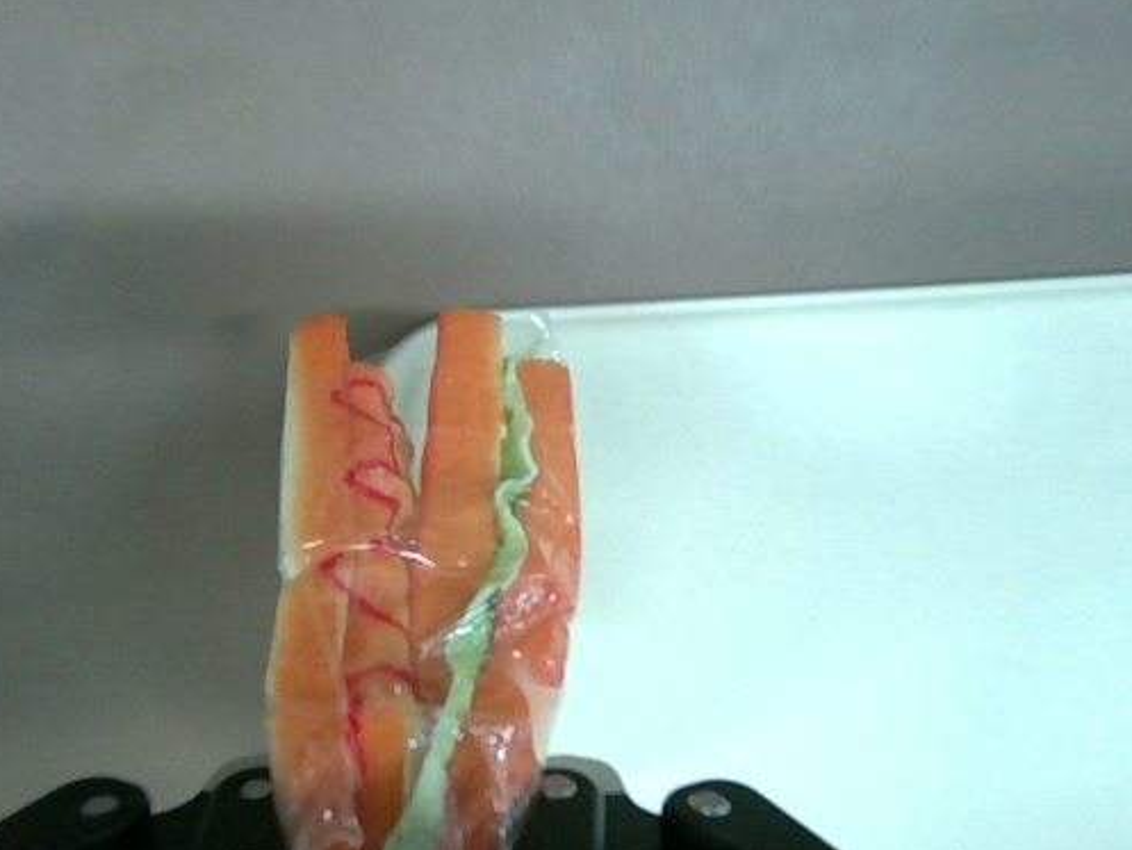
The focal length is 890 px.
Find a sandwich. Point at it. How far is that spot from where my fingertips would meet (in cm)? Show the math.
Where the fingertips would meet: at (434, 719), depth: about 16.3 cm
Sandwich: at (415, 586), depth: about 12.4 cm
Ahead = object depth - fingertip depth = 12.4 - 16.3 = -3.9 cm
Right of the fingertips: about 0.0 cm
Down from the fingertips: about -3.1 cm
Distance = sqrt(ahead^2 + right^2 + down^2) = sqrt((-3.9)^2 + 0.0^2 + (-3.1)^2) = 5.0 cm
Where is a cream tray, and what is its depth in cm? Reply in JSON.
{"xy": [905, 632], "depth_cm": 27.2}
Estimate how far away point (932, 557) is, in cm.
26.6
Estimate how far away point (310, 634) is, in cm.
11.7
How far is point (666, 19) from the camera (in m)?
0.217
